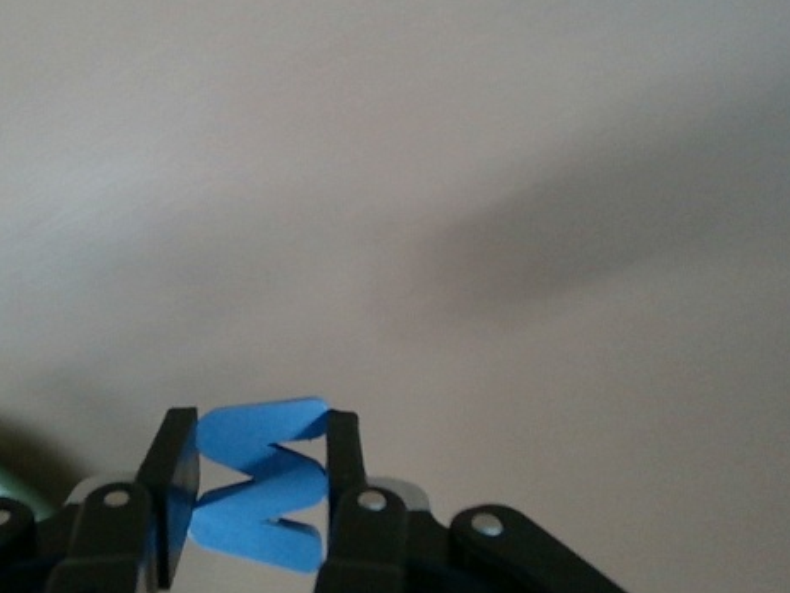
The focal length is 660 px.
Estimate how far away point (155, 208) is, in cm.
25.8
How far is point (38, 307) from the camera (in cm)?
27.7
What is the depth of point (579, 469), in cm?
25.4
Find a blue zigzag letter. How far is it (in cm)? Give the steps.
Location: (259, 483)
Opposite edges: (252, 559), (267, 403)
Size in pixels = √((267 - 252)² + (559 - 403)²) = 157 px
True size ≈ 3.4 cm
Distance from the camera = focal length · true size / size in pixels = 660 · 3.4 / 157 = 14.3 cm
